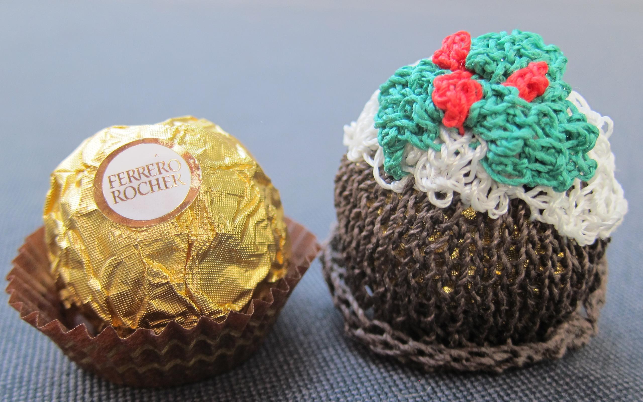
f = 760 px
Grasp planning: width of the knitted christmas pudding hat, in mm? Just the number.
33
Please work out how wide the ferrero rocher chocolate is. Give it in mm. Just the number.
29
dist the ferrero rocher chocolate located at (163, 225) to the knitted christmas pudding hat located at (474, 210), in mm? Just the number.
38
